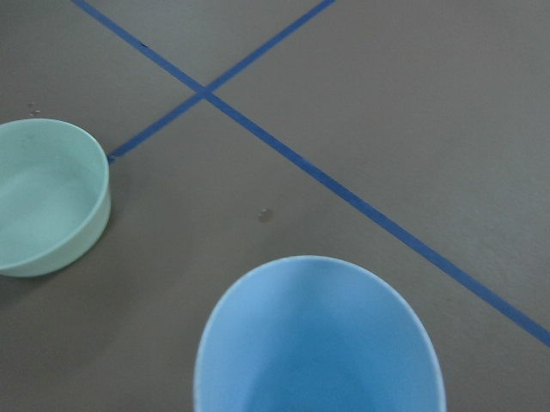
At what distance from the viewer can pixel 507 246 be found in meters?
0.309

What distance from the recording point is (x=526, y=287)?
0.961 ft

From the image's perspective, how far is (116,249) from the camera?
29.6cm

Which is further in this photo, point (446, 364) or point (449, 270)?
point (449, 270)

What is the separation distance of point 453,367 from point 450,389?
14 millimetres

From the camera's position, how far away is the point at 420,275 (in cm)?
29.5

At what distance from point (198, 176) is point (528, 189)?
28.0cm

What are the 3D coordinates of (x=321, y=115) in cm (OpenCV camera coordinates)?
(4.3, -8.3, 36.9)

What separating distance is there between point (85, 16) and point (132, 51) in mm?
80

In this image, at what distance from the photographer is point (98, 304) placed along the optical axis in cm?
27.5

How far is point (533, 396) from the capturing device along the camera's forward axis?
25.6cm

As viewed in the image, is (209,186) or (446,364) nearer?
(446,364)

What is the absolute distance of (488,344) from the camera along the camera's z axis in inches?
10.69

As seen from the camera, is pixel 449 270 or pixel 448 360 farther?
pixel 449 270

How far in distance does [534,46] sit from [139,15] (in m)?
0.431

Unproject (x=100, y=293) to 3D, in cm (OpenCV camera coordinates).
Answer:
(-12.3, 6.3, 27.9)

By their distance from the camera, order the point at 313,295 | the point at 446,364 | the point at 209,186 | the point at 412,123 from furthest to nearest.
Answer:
1. the point at 412,123
2. the point at 209,186
3. the point at 446,364
4. the point at 313,295

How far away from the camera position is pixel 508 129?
369 mm

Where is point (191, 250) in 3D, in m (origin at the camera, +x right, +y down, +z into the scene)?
(-0.063, 0.034, 0.297)

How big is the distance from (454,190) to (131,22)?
14.42 inches

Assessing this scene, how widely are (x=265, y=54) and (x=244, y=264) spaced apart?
9.02 inches

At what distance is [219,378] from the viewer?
15.1 cm

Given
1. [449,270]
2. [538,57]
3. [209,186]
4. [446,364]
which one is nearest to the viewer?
[446,364]
